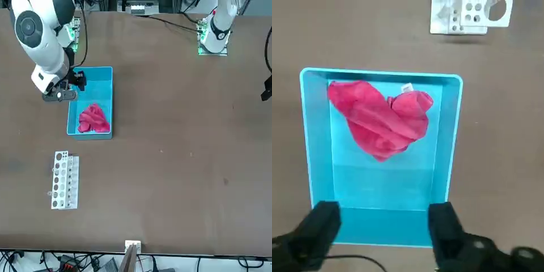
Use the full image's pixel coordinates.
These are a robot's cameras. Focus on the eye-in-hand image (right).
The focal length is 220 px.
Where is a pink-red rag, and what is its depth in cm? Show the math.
Pixel: (382, 121)
Edges: (370, 154), (380, 93)
Size in the image = √((380 − 370)² + (154 − 93)²) = 62 px
Real size ≈ 11.8 cm
Distance = focal length × real size ÷ size in the image = 220 × 11.8 ÷ 62 = 41.9 cm
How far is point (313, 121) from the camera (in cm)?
36.9
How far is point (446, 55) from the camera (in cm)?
40.5
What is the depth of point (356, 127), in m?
0.421
